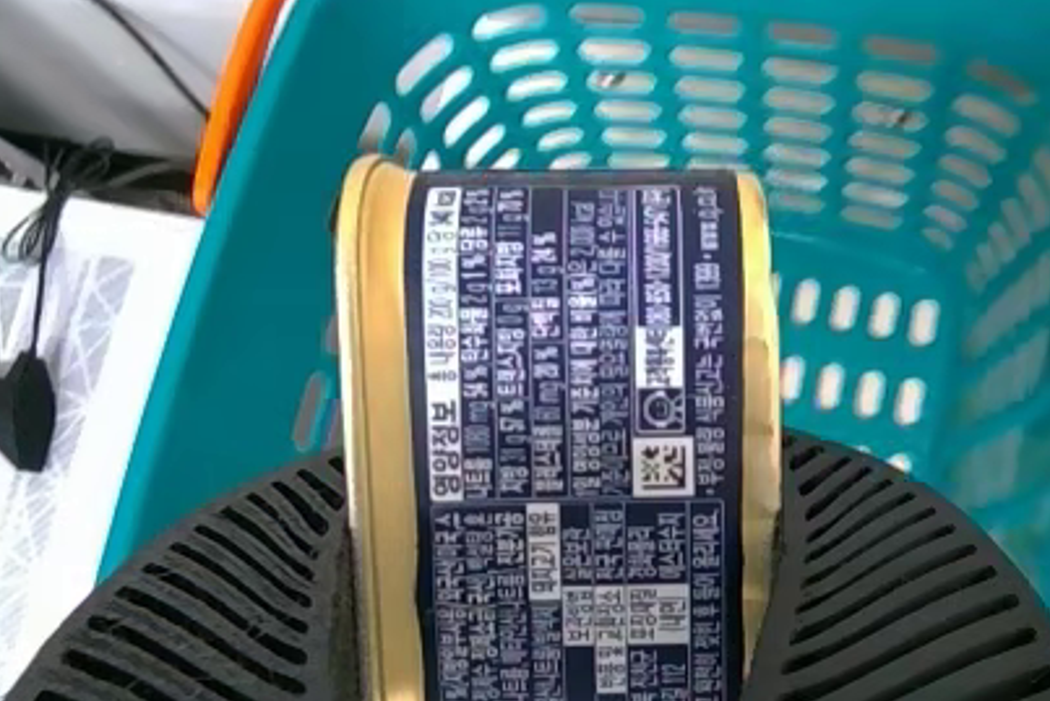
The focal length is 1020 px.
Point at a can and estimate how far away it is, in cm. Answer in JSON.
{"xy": [564, 402], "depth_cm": 11.1}
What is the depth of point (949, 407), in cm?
43.6
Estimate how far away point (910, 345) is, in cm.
46.4
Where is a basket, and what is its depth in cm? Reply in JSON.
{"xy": [980, 108], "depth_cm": 34.3}
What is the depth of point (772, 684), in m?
0.088
